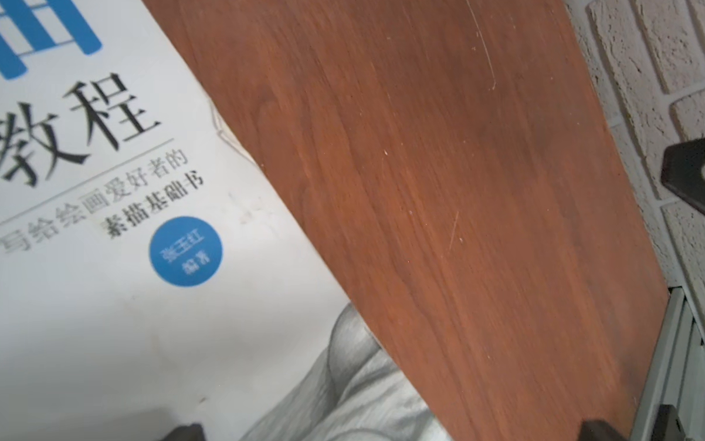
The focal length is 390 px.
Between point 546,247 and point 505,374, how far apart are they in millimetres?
100

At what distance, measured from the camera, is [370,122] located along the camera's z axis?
0.184 meters

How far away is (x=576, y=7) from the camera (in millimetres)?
441

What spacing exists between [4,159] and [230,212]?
5.2 centimetres

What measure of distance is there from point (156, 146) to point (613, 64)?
1.671 feet

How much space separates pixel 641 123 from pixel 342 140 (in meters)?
0.446

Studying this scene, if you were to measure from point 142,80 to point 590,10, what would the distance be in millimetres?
505

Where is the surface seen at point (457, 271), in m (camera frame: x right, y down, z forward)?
(0.055, 0.025, 0.200)

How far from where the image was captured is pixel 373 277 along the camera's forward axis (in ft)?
0.542

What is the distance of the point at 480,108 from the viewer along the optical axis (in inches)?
9.87

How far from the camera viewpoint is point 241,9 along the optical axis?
0.506 ft

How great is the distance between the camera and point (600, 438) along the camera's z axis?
8.1 centimetres

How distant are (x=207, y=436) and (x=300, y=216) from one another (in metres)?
0.070

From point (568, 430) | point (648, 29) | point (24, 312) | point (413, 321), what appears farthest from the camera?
point (648, 29)

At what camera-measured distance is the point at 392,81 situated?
20.1 cm

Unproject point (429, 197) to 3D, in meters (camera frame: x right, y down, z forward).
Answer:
(0.040, -0.011, 0.199)

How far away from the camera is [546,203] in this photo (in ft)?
0.917

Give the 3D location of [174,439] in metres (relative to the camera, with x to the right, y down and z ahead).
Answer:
(-0.038, 0.044, 0.091)

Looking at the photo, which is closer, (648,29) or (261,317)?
(261,317)

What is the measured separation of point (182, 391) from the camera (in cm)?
10.8

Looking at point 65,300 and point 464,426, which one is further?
point 464,426

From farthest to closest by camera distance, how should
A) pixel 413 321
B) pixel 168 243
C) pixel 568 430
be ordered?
pixel 568 430, pixel 413 321, pixel 168 243

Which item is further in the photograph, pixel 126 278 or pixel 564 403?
pixel 564 403
